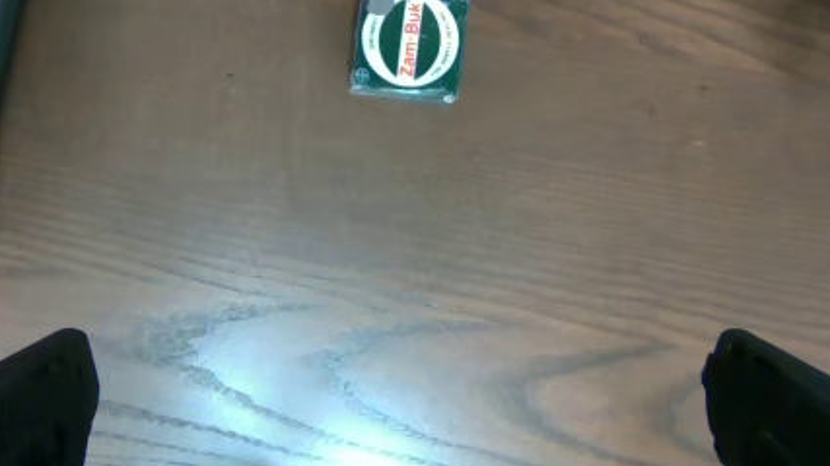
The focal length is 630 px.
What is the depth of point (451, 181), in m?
0.38
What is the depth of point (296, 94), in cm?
37.8
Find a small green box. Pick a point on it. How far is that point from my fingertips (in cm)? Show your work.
Where the fingertips would meet: pixel (390, 368), depth ≈ 9.5 cm
Small green box: pixel (415, 18), depth ≈ 36.3 cm
Ahead = object depth - fingertip depth = 36.3 - 9.5 = 26.8 cm
Right of the fingertips ≈ 1.2 cm
Down from the fingertips ≈ -10.7 cm
Total distance = √(ahead² + right² + down²) = √(26.8² + 1.2² + (-10.7)²) = 28.9 cm
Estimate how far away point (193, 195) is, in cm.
36.8
